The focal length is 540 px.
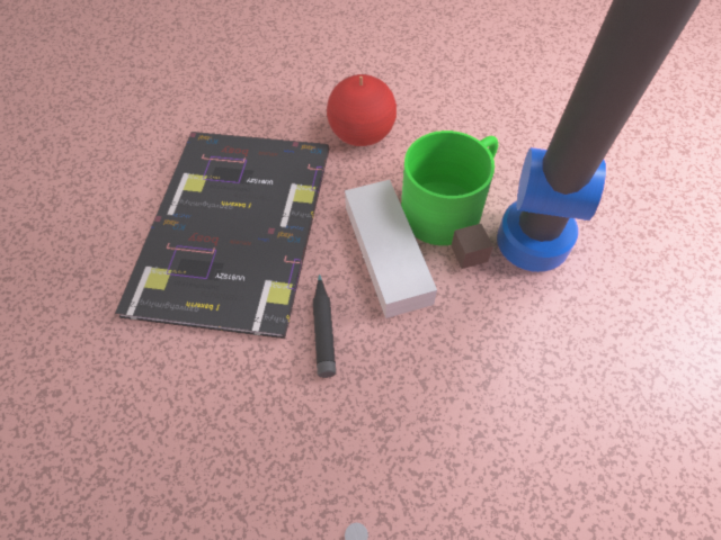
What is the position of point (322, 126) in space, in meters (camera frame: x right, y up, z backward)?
(-0.046, 0.175, -0.654)

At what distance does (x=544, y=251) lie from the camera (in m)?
0.51

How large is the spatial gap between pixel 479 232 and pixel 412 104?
0.22 metres

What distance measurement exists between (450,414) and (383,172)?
283mm

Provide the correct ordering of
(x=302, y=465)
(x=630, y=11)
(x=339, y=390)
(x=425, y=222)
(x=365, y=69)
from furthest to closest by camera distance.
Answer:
(x=365, y=69)
(x=425, y=222)
(x=339, y=390)
(x=302, y=465)
(x=630, y=11)

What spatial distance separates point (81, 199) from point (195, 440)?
0.32 metres

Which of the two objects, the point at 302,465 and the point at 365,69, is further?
the point at 365,69

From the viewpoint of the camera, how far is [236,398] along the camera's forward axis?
48.2 cm

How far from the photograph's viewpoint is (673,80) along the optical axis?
0.68 meters

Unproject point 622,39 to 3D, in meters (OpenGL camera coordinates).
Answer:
(0.153, 0.134, -0.314)

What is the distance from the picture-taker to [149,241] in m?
0.56

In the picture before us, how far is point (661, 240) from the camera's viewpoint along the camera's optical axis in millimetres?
559

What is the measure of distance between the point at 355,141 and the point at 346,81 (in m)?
0.07

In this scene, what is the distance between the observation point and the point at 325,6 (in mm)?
779

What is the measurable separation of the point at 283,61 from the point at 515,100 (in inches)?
12.11

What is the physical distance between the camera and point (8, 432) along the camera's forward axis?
18.54 inches

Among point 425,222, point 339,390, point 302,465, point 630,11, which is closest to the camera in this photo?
point 630,11

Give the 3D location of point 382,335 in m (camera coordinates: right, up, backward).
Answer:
(0.021, -0.063, -0.510)

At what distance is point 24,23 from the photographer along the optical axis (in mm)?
774

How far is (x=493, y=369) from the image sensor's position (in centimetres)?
49.1

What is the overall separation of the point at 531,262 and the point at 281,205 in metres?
0.27

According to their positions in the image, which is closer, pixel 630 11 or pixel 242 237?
pixel 630 11
